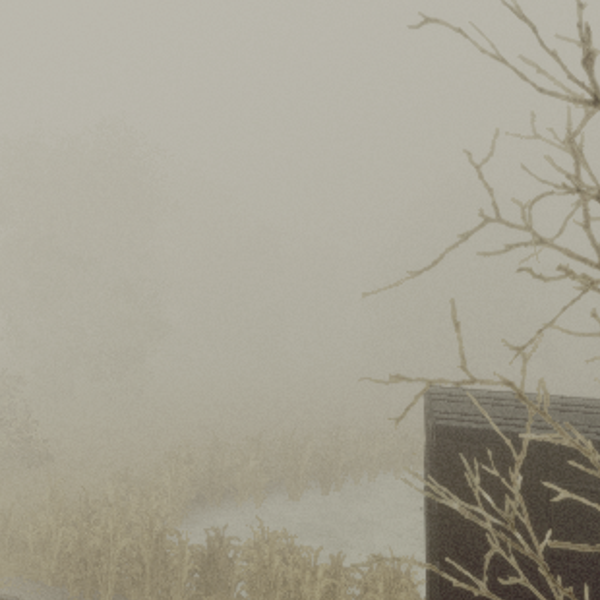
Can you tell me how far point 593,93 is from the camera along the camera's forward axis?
10.2 ft

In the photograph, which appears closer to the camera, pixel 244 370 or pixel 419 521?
pixel 419 521

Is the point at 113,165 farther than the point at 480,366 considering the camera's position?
No

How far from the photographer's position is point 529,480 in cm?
917

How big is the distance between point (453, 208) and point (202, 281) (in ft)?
78.0

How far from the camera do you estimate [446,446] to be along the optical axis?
9.30 meters

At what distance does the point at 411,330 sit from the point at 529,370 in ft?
72.9

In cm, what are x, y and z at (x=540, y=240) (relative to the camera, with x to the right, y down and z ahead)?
(152, -42, 434)

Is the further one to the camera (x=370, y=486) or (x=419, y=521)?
(x=370, y=486)

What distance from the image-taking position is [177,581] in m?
14.3

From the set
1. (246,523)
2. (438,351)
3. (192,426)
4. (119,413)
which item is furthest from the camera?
(438,351)

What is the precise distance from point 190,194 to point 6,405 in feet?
109

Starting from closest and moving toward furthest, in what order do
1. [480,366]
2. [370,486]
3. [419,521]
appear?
[419,521], [370,486], [480,366]

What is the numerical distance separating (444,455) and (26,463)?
19.1 meters

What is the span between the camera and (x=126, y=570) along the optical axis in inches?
571
